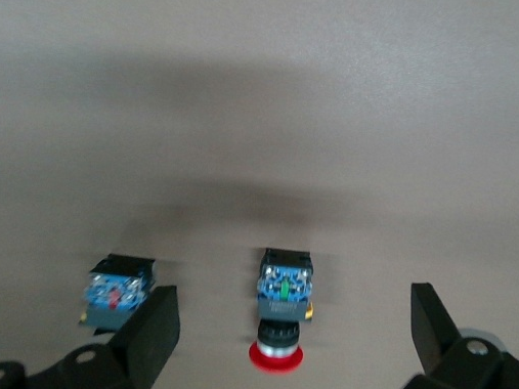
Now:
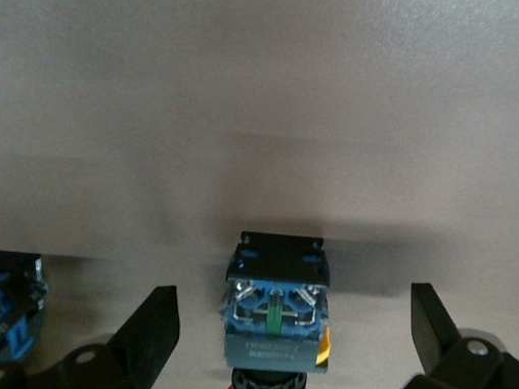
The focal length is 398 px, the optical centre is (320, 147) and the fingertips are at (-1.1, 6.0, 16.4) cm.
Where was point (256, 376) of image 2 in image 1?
[273, 324]
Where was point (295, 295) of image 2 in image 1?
[296, 276]
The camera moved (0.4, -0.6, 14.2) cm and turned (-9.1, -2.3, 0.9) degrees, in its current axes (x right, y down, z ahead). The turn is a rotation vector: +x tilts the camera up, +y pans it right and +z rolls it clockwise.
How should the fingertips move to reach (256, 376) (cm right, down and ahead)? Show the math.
Same point in image 1: (273, 324)
Lens distortion: small
With the camera's turn undone = (273, 324) rotated by (9.1, 2.3, -0.9) degrees = (293, 253)
Disparity in y = 253 − 376 = -123 px
Pixels from centre = 253 − 147 = 106 px
Depth = (focal length × move down − pixels from centre × move ahead) / disparity = (398 × (-0.6) − 106 × 14.2) / (-123) = (-238.8 − 1505.2) / (-123) = -1744 / (-123) = 14.2 cm
Right of the camera = (x − centre x) × depth / focal length = (256 − 320) × 14.2 / 398 = -2.3 cm
Down from the camera = (y − centre y) × depth / focal length = (376 − 147) × 14.2 / 398 = 8.2 cm
From the fingertips = (right, down, depth) − fingertips = (-2.3, 8.2, 14.2) − (-1.1, 6.0, 16.4) = (-1.2, 2.2, -2.2) cm
Would closing now pinch that exact spot? no
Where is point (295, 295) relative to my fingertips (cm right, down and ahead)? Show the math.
Same point in image 1: (296, 276)
Lens distortion: small
With the camera's turn undone = (296, 276) rotated by (9.1, 2.3, -0.9) degrees = (314, 209)
Disparity in y = 209 − 295 = -86 px
Pixels from centre = 209 − 147 = 62 px
Depth = (focal length × move down − pixels from centre × move ahead) / disparity = (398 × (-0.6) − 62 × 14.2) / (-86) = (-238.8 − 880.4) / (-86) = -1119.2 / (-86) = 13.0 cm
Right of the camera = (x − centre x) × depth / focal length = (295 − 320) × 13.0 / 398 = -0.8 cm
Down from the camera = (y − centre y) × depth / focal length = (295 − 147) × 13.0 / 398 = 4.8 cm
From the fingertips = (right, down, depth) − fingertips = (-0.8, 4.8, 13.0) − (-1.1, 6.0, 16.4) = (0.3, -1.2, -3.4) cm
Would closing now pinch that exact spot? maybe
